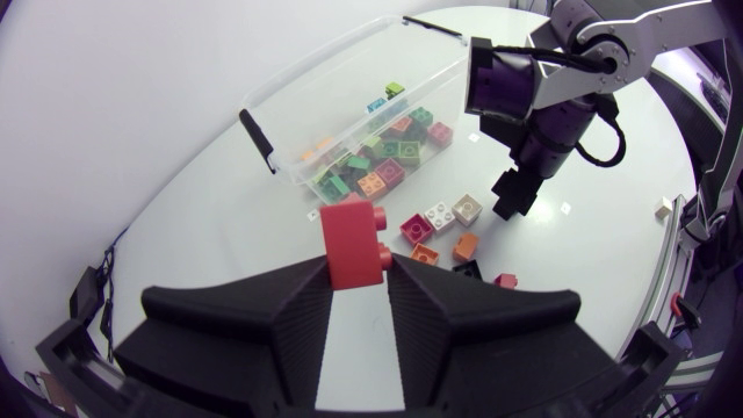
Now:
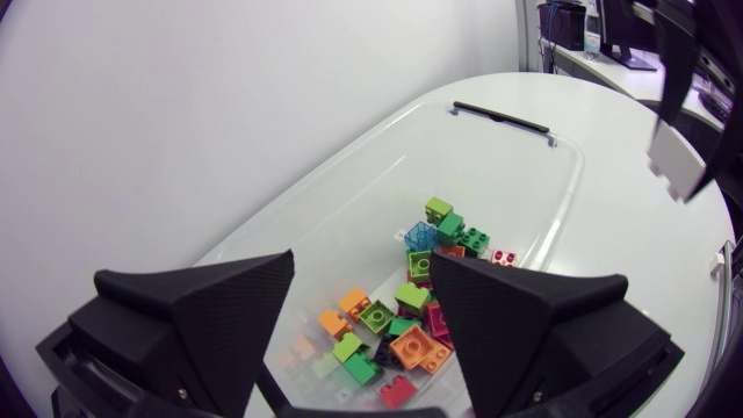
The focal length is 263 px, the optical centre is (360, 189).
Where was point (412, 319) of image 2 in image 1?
[366, 159]
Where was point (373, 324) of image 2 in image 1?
[338, 161]
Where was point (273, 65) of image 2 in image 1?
out of view
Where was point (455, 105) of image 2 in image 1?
[404, 18]
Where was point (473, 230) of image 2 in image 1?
[420, 108]
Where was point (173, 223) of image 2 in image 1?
[198, 109]
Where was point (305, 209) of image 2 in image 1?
[298, 75]
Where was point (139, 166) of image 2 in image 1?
[175, 66]
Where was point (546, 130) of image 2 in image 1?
[458, 34]
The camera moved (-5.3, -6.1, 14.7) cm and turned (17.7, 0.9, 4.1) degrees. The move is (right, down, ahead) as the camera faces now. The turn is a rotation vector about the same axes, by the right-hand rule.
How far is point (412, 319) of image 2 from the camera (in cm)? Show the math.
Match in image 1: (366, 159)
Lens distortion: too large to triangulate
Depth by eye ≈ 25.1 cm
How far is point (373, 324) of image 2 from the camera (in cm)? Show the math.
Match in image 1: (338, 161)
Lens distortion: too large to triangulate
Depth by eye ≈ 26.6 cm
